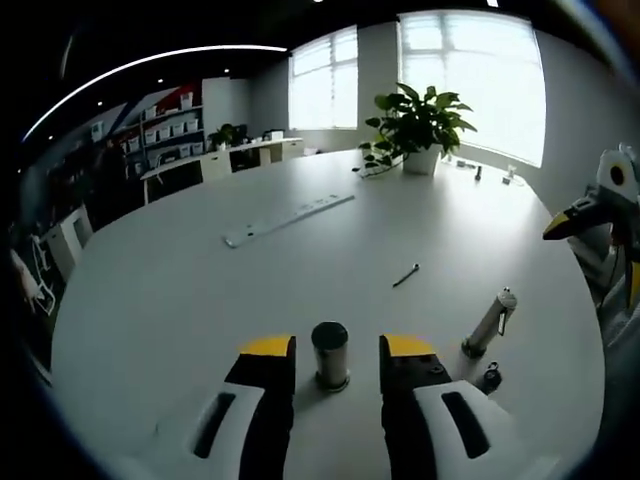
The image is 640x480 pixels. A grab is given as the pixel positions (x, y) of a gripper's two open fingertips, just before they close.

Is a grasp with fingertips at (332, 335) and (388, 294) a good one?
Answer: No

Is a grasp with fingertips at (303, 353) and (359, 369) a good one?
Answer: Yes

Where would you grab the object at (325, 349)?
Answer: [[299, 360], [363, 359]]

